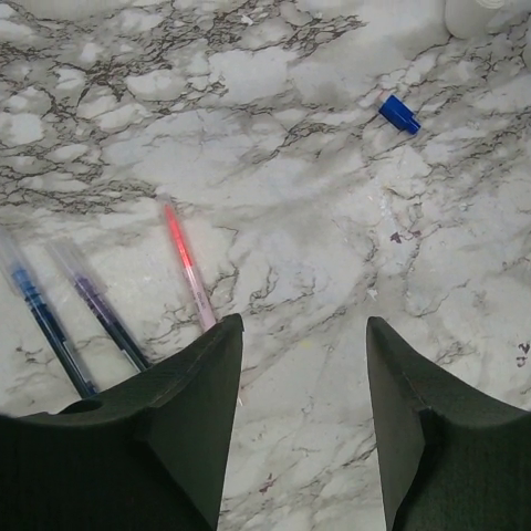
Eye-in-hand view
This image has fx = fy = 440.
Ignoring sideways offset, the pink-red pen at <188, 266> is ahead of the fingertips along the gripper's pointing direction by eleven centimetres.
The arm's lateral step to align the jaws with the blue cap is six centimetres right.
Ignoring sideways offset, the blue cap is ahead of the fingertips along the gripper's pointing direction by twenty-two centimetres.
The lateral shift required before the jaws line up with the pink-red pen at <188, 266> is nine centimetres left.
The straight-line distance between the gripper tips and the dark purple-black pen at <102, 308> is nineteen centimetres.
